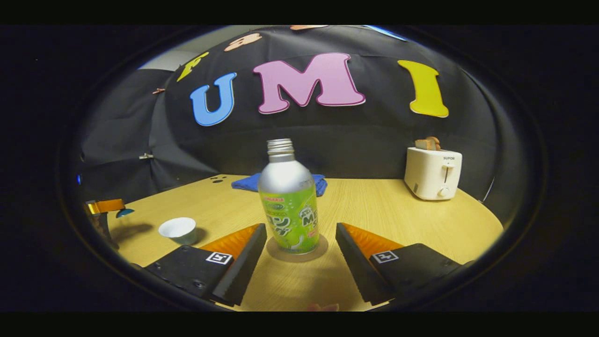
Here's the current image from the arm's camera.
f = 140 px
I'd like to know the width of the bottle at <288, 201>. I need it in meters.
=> Looks like 0.061 m.
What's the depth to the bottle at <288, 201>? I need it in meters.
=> The depth is 0.141 m.
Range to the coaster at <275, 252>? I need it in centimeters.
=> It's roughly 18.6 cm from the lens.
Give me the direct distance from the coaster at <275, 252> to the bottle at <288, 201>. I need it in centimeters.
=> They're about 11.3 cm apart.
